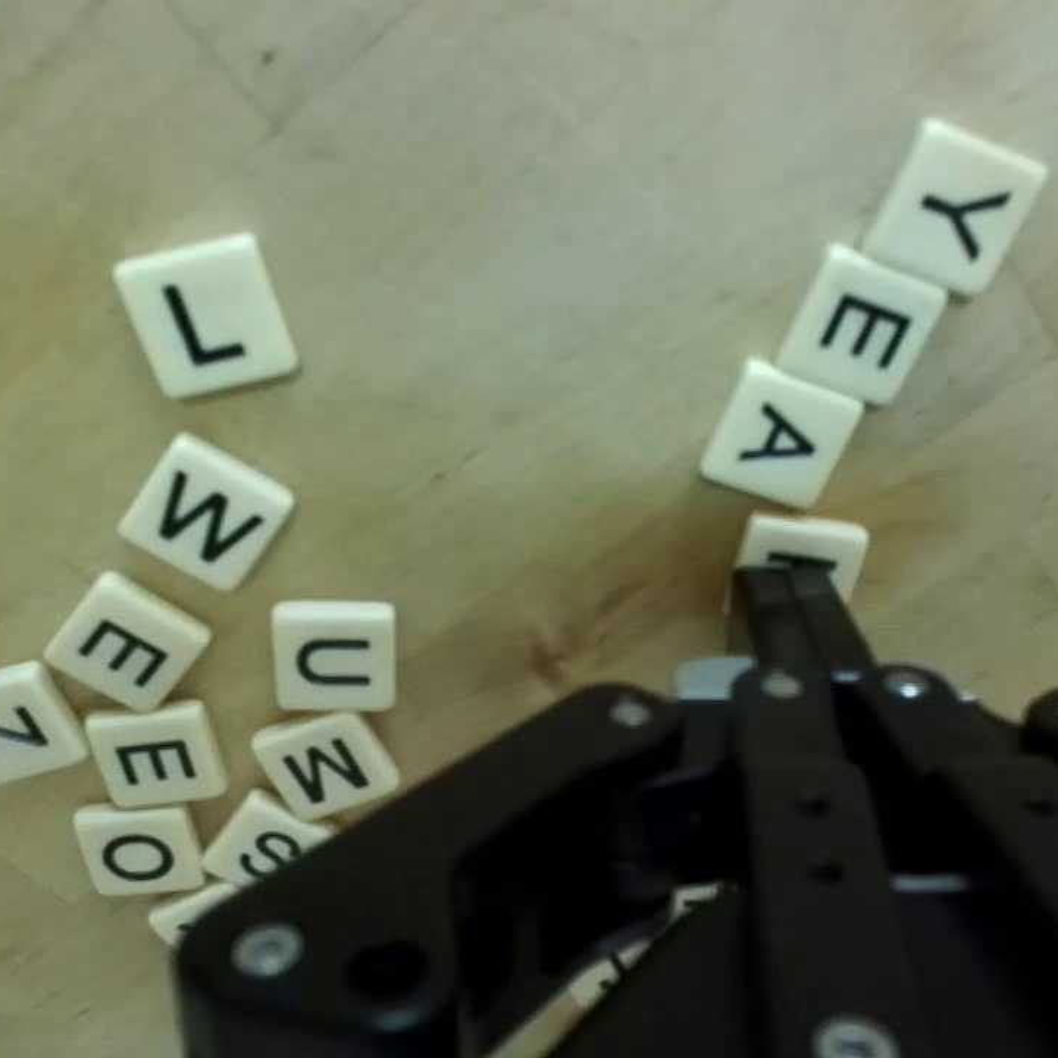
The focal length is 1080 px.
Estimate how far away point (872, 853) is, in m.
0.091
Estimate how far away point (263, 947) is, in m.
0.086
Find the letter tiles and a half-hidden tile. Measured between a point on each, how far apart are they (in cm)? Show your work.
Letter tiles: at (207, 513), depth ~ 15.6 cm
Half-hidden tile: at (807, 540), depth ~ 17.0 cm
Difference in the image plane ~ 9.0 cm
Depth difference = 17.0 - 15.6 = 1.4 cm
Total distance = sqrt(difference in the image plane**2 + depth difference**2) = sqrt(9.0**2 + 1.4**2) = 9.1 cm
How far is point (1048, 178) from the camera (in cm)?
14.8
